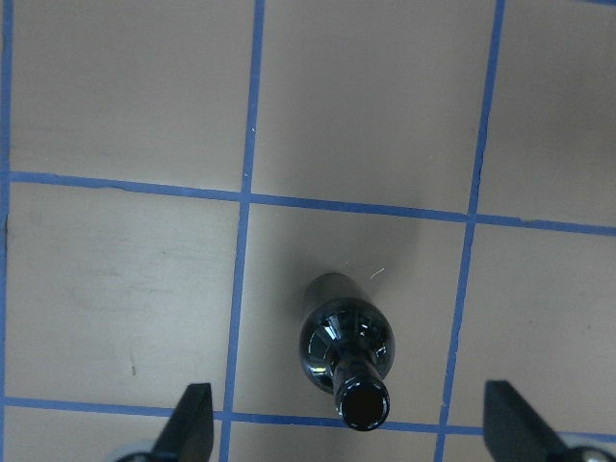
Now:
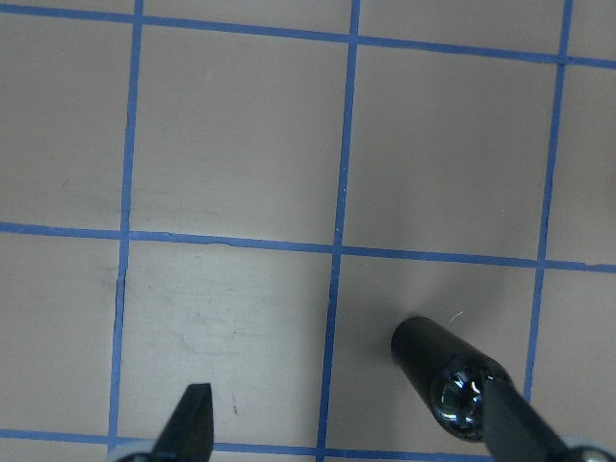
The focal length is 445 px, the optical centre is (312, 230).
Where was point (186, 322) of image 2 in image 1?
[76, 275]
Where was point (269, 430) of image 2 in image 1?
[170, 392]
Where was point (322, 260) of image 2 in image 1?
[229, 208]
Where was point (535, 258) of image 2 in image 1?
[466, 212]
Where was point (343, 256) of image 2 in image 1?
[252, 205]
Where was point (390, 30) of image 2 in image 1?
out of view
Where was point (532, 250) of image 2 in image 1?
[463, 203]
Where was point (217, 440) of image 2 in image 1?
[113, 402]
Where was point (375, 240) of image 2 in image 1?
[288, 187]
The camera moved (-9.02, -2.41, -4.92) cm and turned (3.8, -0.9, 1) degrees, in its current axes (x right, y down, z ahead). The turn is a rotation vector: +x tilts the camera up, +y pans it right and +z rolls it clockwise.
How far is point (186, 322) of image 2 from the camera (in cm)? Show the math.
Same point in image 1: (76, 275)
Lens distortion: small
Corrected for the turn = (76, 275) rotated by (-3.8, 0.9, -1) degrees = (84, 309)
Parallax in x = 84 - 186 = -102 px
Pixels from centre = 84 - 312 = -228 px
Depth = (focal length · move right - pixels from centre · move ahead) / parallax = (445 · (-9.02) - (-228) · (-4.92)) / (-102) = (-4013.9 - 1121.76) / (-102) = -5135.66 / (-102) = 50.3 cm
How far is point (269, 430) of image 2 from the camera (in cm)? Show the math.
Same point in image 1: (170, 392)
Lens distortion: small
Corrected for the turn = (170, 392) rotated by (-3.8, 0.9, -1) degrees = (177, 428)
Parallax in x = 177 - 269 = -92 px
Pixels from centre = 177 - 312 = -135 px
Depth = (focal length · move right - pixels from centre · move ahead) / parallax = (445 · (-9.02) - (-135) · (-4.92)) / (-92) = (-4013.9 - 664.2) / (-92) = -4678.1 / (-92) = 50.8 cm
